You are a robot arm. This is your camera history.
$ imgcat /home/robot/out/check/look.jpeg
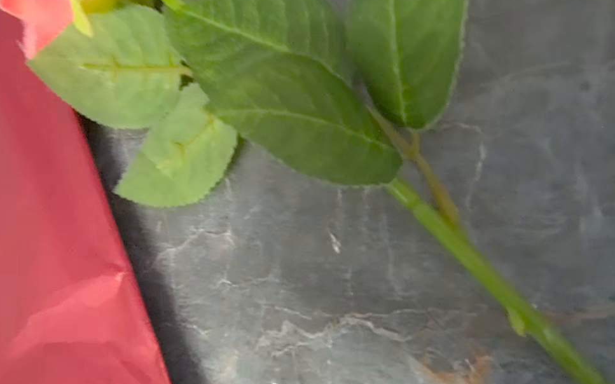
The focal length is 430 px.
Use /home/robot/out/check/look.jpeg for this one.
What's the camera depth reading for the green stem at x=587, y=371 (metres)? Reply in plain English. The depth of the green stem at x=587, y=371 is 0.110 metres.
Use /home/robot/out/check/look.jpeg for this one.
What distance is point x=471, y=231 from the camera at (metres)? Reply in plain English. In camera coordinates, point x=471, y=231 has a depth of 0.122 metres.
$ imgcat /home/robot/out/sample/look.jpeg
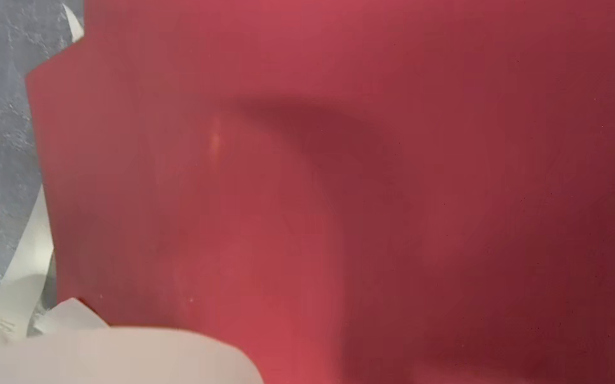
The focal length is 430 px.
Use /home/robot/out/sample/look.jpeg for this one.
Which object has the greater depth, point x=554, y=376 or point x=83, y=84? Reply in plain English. Looking at point x=554, y=376 and point x=83, y=84, the one further back is point x=83, y=84.
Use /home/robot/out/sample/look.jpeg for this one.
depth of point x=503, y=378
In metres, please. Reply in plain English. From the look of it, point x=503, y=378 is 0.103 metres from the camera.
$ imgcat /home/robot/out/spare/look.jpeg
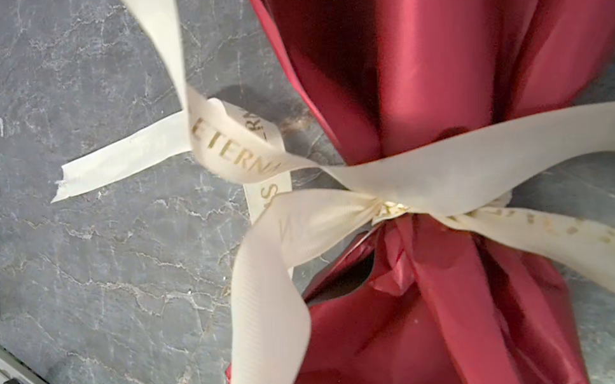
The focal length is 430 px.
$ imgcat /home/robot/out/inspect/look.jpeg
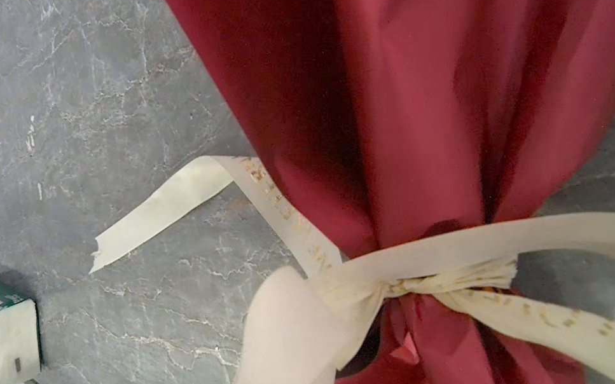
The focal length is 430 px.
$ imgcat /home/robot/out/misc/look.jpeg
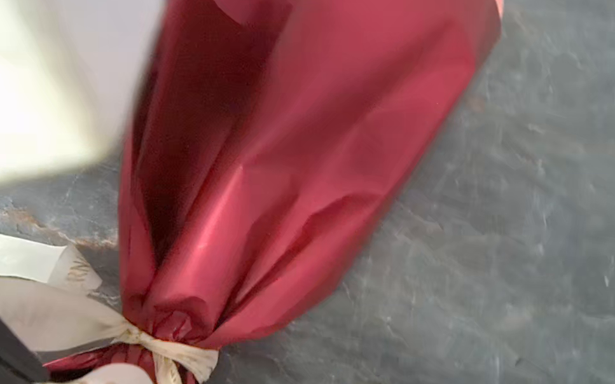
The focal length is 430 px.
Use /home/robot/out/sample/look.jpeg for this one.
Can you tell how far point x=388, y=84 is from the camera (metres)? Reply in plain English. The range from the camera to point x=388, y=84 is 0.104 metres.
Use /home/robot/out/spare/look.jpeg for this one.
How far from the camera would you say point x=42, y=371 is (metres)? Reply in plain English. The image puts point x=42, y=371 at a depth of 0.386 metres.
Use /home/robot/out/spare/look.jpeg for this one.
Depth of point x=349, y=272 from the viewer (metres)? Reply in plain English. The camera's distance to point x=349, y=272 comes out to 0.177 metres.
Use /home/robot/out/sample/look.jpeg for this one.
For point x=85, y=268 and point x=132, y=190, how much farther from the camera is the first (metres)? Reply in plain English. Subtracting the depth of point x=132, y=190 from that of point x=85, y=268 gives 0.030 metres.
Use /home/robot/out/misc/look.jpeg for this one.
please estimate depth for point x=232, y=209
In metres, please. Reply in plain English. From where the picture was taken, point x=232, y=209 is about 0.183 metres away.
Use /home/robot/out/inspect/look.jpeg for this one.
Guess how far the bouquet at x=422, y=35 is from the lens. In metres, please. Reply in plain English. The bouquet at x=422, y=35 appears at a camera distance of 0.121 metres.
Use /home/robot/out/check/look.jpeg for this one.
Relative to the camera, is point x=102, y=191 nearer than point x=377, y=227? no
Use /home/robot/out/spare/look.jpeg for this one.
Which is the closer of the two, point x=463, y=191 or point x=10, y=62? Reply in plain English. Of point x=463, y=191 and point x=10, y=62, the one in front from the camera's view is point x=463, y=191.
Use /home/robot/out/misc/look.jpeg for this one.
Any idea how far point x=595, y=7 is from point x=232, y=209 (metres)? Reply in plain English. The real-world distance between point x=595, y=7 and point x=232, y=209 is approximately 0.361 metres.
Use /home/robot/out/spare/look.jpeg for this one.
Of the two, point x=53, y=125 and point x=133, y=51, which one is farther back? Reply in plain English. As for point x=53, y=125 and point x=133, y=51, the farther away is point x=53, y=125.
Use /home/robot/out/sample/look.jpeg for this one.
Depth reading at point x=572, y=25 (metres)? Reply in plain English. Seen from the camera, point x=572, y=25 lies at a depth of 0.090 metres.
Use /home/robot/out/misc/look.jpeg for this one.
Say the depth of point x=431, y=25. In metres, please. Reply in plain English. The distance from the camera to point x=431, y=25 is 0.219 metres.
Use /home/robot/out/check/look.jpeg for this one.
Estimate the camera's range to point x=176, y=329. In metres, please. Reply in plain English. The distance between the lens and point x=176, y=329 is 0.150 metres.
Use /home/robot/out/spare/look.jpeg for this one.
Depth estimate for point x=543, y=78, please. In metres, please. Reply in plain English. The z-distance from the camera to point x=543, y=78 is 0.143 metres.
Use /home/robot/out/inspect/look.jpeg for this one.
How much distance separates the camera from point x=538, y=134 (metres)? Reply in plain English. Looking through the camera, point x=538, y=134 is about 0.138 metres away.
